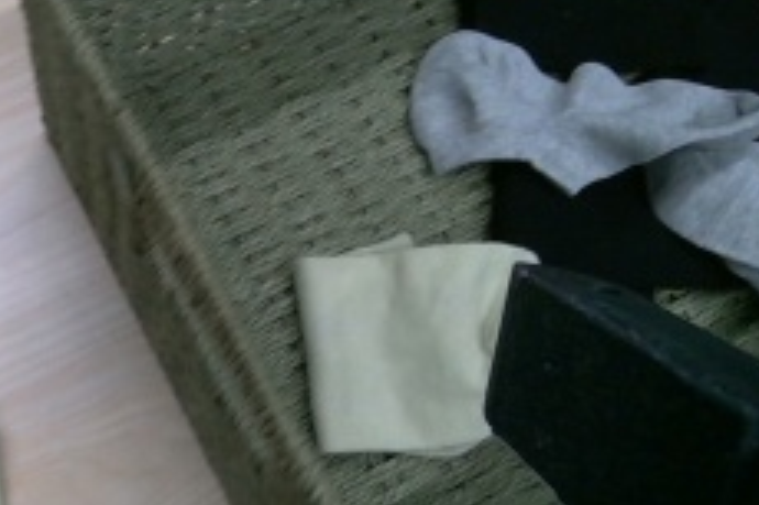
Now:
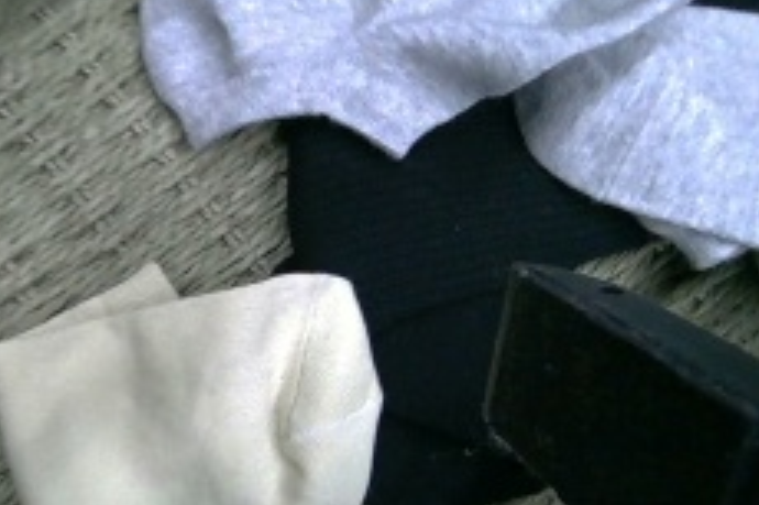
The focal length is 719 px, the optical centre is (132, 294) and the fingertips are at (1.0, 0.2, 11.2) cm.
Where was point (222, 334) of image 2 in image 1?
[457, 269]
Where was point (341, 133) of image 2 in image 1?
[535, 177]
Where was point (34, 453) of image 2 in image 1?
[324, 325]
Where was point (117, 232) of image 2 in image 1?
[379, 215]
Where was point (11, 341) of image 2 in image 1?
[318, 257]
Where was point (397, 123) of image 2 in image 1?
[574, 174]
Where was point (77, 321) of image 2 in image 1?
[357, 255]
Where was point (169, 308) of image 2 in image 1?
[424, 250]
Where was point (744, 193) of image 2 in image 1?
out of view
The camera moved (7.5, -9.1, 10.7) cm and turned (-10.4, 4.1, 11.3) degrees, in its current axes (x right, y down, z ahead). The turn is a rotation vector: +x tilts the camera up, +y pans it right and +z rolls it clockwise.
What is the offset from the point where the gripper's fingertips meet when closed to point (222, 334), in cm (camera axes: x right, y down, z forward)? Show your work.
Match in image 1: (457, 269)
Lens distortion: small
Without the rotation = (457, 269) rotated by (10.4, -4.1, -11.3) degrees = (382, 80)
Disparity in y = 80 - 334 = -254 px
Pixels from centre = 80 - 294 = -214 px
Depth = (focal length × move down - pixels from centre × move ahead) / disparity = (719 × (-9.1) - (-214) × 10.7) / (-254) = (-6542.9 - (-2289.8)) / (-254) = -4253.1 / (-254) = 16.7 cm
Right of the camera = (x - centre x) × depth / focal length = (222 - 132) × 16.7 / 719 = 2.1 cm
Down from the camera = (y - centre y) × depth / focal length = (334 - 294) × 16.7 / 719 = 0.9 cm
From the fingertips = (right, down, depth) - fingertips = (2.1, 0.9, 16.7) - (1.0, 0.2, 11.2) = (1.1, 0.7, 5.5) cm
Is that point where the fingertips would close? no
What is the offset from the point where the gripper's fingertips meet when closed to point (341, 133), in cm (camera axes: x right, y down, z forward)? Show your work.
Match in image 1: (535, 177)
Lens distortion: small
Without the rotation = (535, 177) rotated by (10.4, -4.1, -11.3) degrees = (447, -30)
Disparity in y = -30 - 133 = -163 px
Pixels from centre = -30 - 294 = -324 px
Depth = (focal length × move down - pixels from centre × move ahead) / disparity = (719 × (-9.1) - (-324) × 10.7) / (-163) = (-6542.9 - (-3466.8)) / (-163) = -3076.1 / (-163) = 18.9 cm
Right of the camera = (x - centre x) × depth / focal length = (341 - 132) × 18.9 / 719 = 5.5 cm
Down from the camera = (y - centre y) × depth / focal length = (133 - 294) × 18.9 / 719 = -4.2 cm
From the fingertips = (right, down, depth) - fingertips = (5.5, -4.2, 18.9) - (1.0, 0.2, 11.2) = (4.5, -4.4, 7.7) cm
Is that point where the fingertips would close? no
